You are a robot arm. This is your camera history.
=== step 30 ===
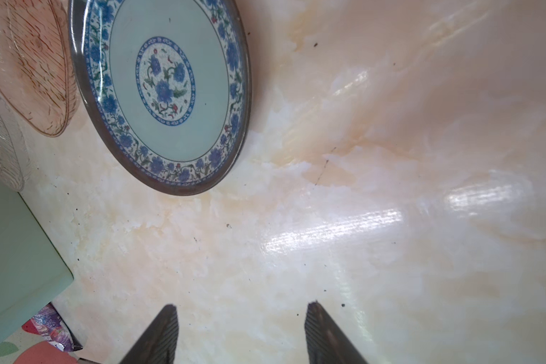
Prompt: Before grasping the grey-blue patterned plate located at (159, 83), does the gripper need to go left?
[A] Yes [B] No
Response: A

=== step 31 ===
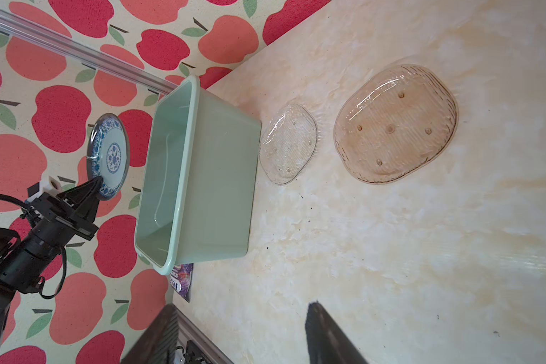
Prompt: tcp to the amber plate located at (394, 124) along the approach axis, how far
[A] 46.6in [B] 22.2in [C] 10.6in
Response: C

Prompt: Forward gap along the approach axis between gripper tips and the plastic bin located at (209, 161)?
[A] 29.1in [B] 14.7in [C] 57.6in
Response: B

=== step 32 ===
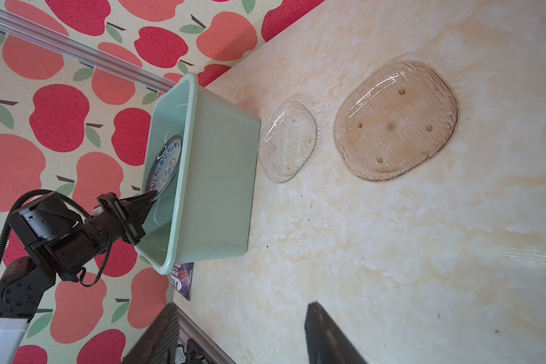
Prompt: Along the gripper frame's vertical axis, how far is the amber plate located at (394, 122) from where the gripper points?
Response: 0.2in up

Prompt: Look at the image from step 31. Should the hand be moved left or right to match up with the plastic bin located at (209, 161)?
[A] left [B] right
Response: A

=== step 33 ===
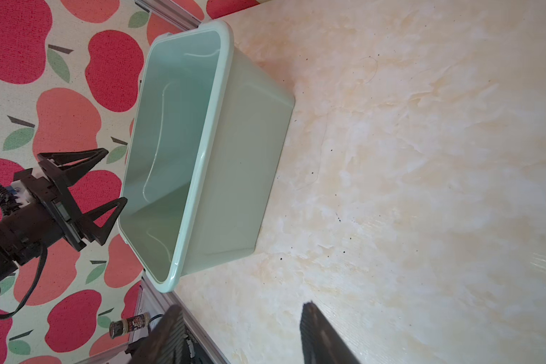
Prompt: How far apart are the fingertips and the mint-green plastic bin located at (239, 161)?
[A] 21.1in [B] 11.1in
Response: B

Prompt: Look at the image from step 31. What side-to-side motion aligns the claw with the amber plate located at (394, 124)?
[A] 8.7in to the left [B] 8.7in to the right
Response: B

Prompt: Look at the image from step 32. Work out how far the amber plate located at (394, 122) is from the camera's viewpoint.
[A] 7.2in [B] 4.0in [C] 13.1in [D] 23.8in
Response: C

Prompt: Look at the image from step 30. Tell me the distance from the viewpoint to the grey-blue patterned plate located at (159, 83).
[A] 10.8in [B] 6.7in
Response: B

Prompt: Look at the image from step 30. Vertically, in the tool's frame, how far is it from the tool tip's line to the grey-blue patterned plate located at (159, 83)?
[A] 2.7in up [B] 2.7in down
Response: A

